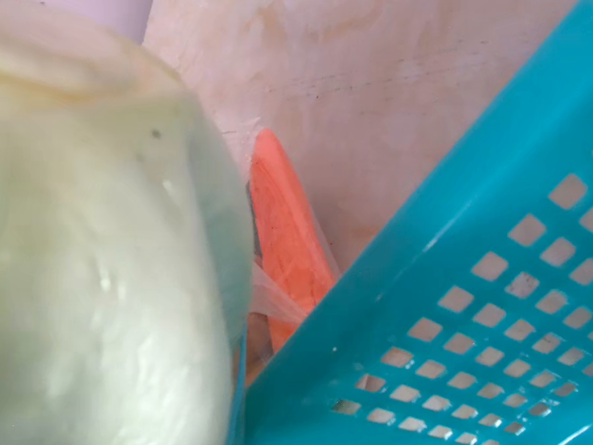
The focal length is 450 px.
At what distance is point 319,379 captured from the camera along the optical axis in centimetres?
11.2

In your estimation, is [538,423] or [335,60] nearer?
[538,423]

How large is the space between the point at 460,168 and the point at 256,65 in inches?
12.19

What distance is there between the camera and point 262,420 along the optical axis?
11.9cm

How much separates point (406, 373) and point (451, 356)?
1.3cm

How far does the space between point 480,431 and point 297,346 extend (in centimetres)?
7.7

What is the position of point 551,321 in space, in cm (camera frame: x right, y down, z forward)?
(6.7, 2.5, 11.8)

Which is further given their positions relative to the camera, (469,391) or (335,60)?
(335,60)

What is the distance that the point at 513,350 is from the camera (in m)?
0.123

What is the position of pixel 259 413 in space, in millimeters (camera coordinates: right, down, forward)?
(-10, 49, 119)

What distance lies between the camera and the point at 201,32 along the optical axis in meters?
0.473

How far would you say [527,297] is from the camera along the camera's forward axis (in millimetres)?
110

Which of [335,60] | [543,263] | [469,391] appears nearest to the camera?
[543,263]

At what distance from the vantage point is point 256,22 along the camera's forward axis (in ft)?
1.273

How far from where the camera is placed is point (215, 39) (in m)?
0.444

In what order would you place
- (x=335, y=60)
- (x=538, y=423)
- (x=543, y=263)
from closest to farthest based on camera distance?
1. (x=543, y=263)
2. (x=538, y=423)
3. (x=335, y=60)

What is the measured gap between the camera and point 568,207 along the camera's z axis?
0.096m

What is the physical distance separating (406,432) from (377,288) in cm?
6.1

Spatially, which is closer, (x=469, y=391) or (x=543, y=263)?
(x=543, y=263)

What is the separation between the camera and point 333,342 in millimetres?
108

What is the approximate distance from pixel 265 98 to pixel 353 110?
100mm

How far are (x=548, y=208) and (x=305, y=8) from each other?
0.942 feet

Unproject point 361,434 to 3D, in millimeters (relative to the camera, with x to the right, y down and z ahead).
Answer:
(19, 59, 130)
